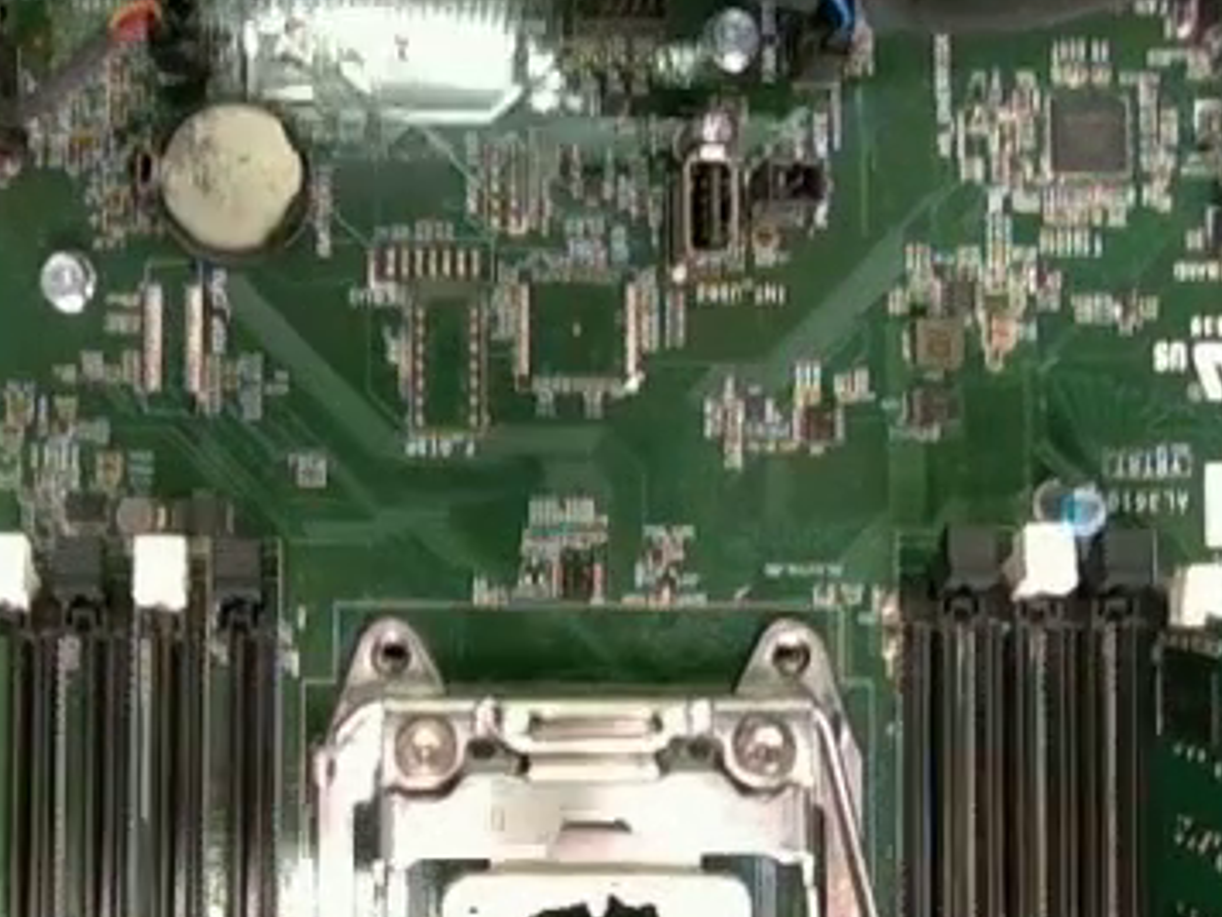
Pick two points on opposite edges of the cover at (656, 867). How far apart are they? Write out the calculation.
True span ≈ 7.6 cm
Endpoints: (314, 867), (866, 867)
Apparent span = 866 − 314 = 552 px
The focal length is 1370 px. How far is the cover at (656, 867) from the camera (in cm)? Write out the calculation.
Distance from the camera = focal length × true span / apparent span = 1370 × 7.6 / 552 = 18.9 cm
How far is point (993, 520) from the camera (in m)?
0.192
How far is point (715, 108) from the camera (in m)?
0.183
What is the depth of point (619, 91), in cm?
19.5
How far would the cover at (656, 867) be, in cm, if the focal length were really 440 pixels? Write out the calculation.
Distance from the camera = focal length × true span / apparent span = 440 × 7.6 / 552 = 6.1 cm
